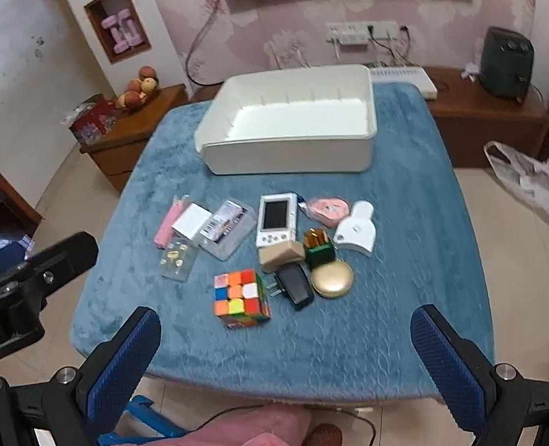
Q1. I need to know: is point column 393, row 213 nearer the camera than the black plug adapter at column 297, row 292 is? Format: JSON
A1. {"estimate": false}

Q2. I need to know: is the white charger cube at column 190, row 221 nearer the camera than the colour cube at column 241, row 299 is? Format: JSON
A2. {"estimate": false}

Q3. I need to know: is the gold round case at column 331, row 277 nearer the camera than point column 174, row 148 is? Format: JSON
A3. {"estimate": true}

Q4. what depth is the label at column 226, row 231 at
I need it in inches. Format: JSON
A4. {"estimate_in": 17.0}

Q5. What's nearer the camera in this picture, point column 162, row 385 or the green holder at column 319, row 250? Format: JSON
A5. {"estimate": "green holder at column 319, row 250"}

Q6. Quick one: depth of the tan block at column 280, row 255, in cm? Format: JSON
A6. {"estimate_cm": 38.5}

